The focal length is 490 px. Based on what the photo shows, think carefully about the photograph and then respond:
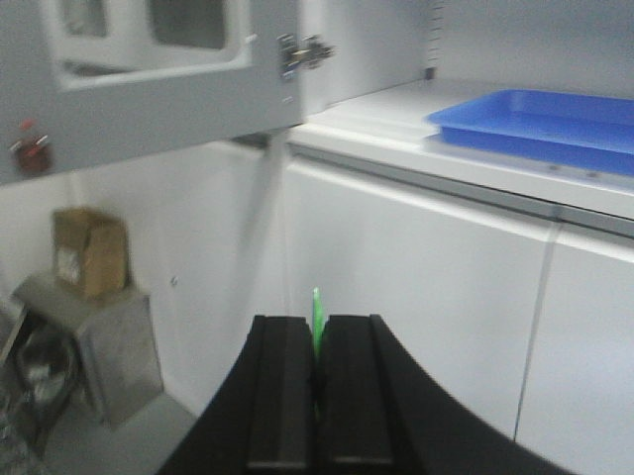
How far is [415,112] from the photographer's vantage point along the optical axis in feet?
2.573

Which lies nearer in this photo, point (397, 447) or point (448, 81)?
point (397, 447)

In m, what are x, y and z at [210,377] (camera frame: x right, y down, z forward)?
(-0.276, 0.403, 1.272)

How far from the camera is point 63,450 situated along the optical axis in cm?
134.1

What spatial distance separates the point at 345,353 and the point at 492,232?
51.0cm

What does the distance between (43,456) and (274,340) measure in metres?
1.540

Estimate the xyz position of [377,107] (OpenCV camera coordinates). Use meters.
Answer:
(0.104, -0.197, 0.832)

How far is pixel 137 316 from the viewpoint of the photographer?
139.0cm

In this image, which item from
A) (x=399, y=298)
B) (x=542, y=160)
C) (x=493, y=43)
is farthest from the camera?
(x=493, y=43)

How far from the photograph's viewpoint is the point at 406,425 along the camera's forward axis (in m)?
0.074

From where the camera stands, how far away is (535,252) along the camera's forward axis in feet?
1.785

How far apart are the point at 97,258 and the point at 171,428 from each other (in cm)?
53.1

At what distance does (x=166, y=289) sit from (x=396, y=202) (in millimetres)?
831

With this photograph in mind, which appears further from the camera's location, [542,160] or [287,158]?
[287,158]

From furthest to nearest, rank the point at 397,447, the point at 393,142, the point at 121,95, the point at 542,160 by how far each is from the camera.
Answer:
the point at 393,142
the point at 121,95
the point at 542,160
the point at 397,447

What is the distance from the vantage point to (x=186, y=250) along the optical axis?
1.143 metres

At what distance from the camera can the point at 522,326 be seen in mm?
586

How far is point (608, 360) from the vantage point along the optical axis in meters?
0.527

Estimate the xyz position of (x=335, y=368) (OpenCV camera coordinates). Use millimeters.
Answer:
(4, 29, 98)

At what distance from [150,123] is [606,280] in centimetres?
54.7

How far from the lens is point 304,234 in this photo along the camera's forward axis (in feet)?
2.679

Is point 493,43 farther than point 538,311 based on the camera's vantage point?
Yes

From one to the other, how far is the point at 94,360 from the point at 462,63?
46.31 inches
